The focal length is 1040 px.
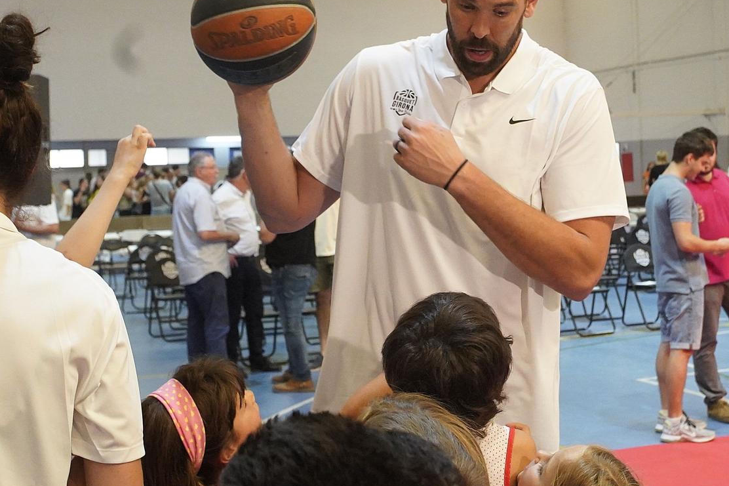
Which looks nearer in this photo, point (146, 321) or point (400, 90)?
point (400, 90)

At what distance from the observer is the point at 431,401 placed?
6.23 ft

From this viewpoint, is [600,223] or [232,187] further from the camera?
[232,187]

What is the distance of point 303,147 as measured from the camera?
2.17 metres

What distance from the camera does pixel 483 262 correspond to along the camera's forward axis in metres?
2.05

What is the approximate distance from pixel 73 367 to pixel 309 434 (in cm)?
60

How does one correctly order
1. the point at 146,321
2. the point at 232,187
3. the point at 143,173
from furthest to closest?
1. the point at 143,173
2. the point at 146,321
3. the point at 232,187

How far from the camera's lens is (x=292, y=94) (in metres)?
23.5

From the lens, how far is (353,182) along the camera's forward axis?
2.11 metres

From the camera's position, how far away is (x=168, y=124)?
22954 mm

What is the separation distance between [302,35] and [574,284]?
736 mm

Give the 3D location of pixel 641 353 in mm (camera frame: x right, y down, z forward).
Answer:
(2430, 972, 8994)

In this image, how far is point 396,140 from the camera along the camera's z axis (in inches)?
75.0

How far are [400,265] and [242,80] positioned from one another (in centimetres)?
48

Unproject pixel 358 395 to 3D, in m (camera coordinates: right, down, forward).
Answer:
(-0.01, 0.30, 2.03)

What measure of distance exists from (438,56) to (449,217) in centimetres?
34

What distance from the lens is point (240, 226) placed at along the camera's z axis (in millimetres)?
8386

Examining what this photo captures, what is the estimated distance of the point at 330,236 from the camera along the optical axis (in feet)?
26.7

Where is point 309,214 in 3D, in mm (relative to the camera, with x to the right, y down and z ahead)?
(-115, -62, 2214)

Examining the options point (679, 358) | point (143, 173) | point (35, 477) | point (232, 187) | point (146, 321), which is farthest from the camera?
point (143, 173)

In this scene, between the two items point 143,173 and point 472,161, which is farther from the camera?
point 143,173

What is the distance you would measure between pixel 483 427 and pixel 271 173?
647mm

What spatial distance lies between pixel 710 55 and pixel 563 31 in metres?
5.46
